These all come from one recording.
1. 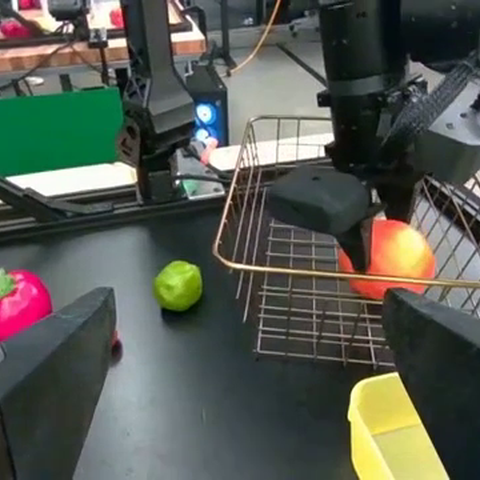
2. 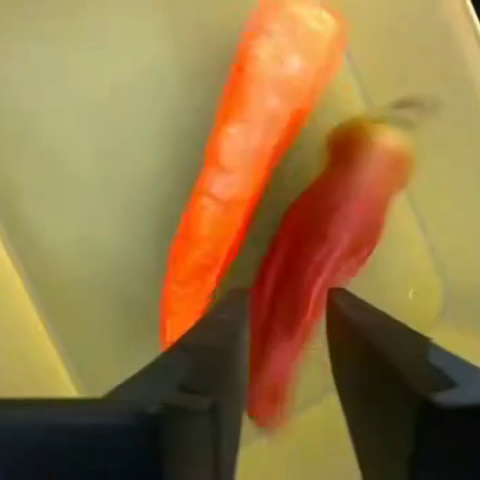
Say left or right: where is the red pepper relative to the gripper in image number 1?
Left

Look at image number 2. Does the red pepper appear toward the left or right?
Right

